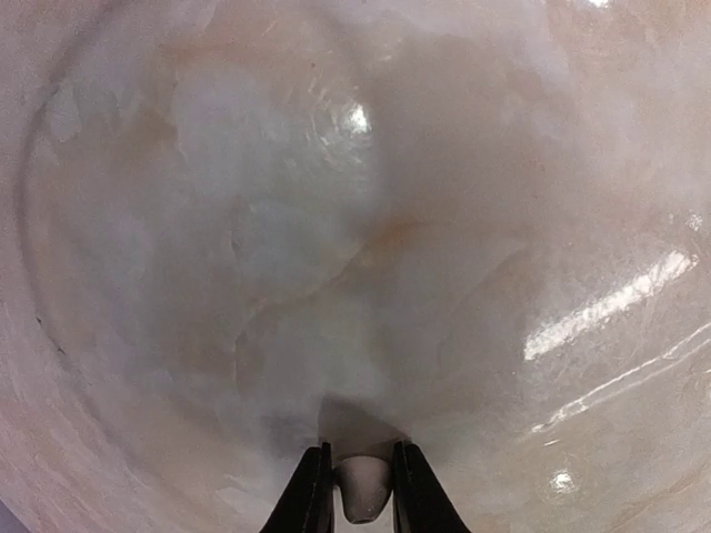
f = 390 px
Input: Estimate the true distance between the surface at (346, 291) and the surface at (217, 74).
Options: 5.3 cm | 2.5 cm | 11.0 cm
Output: 5.3 cm
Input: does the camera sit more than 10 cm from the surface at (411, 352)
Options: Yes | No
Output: No
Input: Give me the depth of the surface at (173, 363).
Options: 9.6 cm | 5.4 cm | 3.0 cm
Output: 9.6 cm
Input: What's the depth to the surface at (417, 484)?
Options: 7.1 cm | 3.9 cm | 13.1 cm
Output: 7.1 cm
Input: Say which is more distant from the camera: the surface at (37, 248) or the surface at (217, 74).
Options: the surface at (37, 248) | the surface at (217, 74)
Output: the surface at (37, 248)
